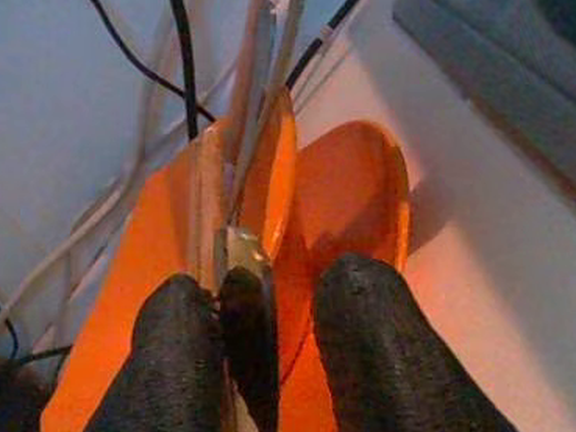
> Tell me if the surface at [353, 220] is beyond 130 millimetres from the camera. Answer yes or no.
Yes.
> How far into the scene is the surface at [558, 250], counting from the camera?
185 millimetres.
> I want the one farther from the camera, the surface at [339, 53] or the surface at [503, 63].
The surface at [339, 53].
> Distance of the surface at [353, 5] from the lens?
398 millimetres.
> is the surface at [558, 220] further away than 300 millimetres from cam
Answer yes or no.
No.
